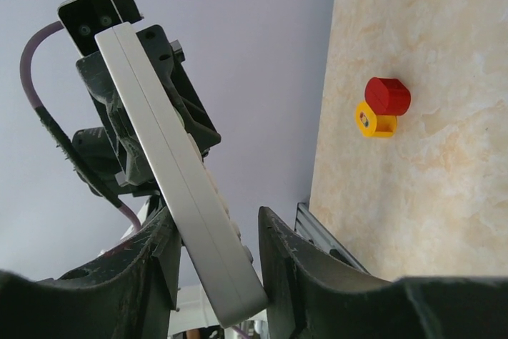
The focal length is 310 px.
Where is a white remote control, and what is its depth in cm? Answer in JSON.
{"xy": [218, 254], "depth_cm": 11.0}
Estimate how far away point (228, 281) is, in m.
0.11
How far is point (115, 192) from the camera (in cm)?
31.5
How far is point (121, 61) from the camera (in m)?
0.14
